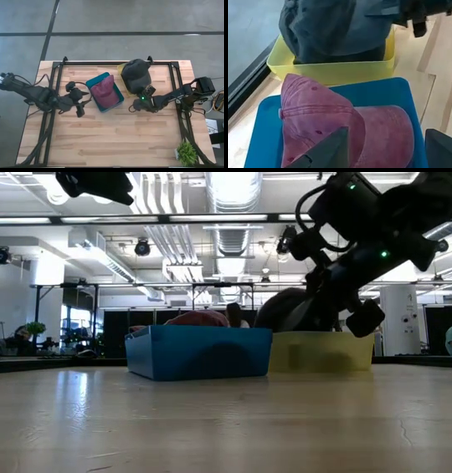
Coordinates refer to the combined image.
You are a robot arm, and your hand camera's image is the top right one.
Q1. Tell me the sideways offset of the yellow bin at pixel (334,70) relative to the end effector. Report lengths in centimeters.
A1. left by 7.9 centimeters

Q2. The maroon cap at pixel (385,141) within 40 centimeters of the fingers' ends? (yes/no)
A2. yes

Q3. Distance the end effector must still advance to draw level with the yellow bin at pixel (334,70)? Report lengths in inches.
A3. 12.7 inches

